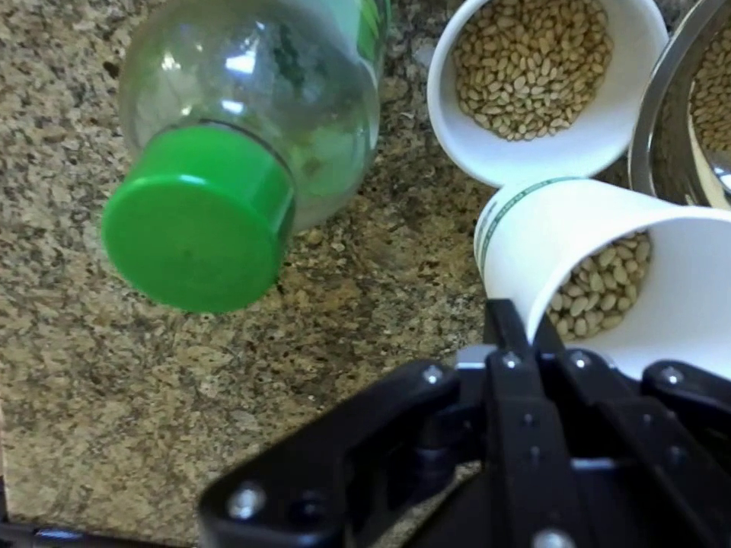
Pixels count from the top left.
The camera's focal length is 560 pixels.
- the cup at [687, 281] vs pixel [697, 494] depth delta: 122 millimeters.
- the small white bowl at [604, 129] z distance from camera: 336 millimeters.
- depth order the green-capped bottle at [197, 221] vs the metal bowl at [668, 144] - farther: The metal bowl.
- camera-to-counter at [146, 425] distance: 646 millimeters.
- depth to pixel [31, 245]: 479 millimeters.
